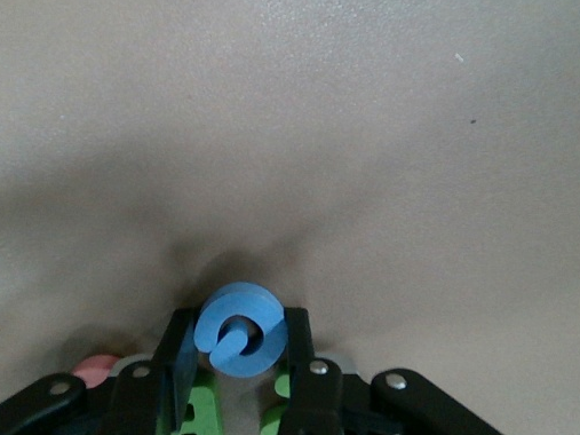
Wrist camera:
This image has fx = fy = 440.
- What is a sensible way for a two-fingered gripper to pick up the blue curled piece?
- Gently, by its outer sides
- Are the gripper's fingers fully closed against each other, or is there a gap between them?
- They are open, with a gap between them.
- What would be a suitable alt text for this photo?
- Black gripper fingers on either side of a blue curled letter, with green and pink pieces nearby on a plain pale surface.
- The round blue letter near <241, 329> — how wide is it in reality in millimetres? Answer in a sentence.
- To grasp the round blue letter near <241, 329>, the gripper must open about 32 mm.
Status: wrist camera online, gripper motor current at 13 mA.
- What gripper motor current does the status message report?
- 13 mA
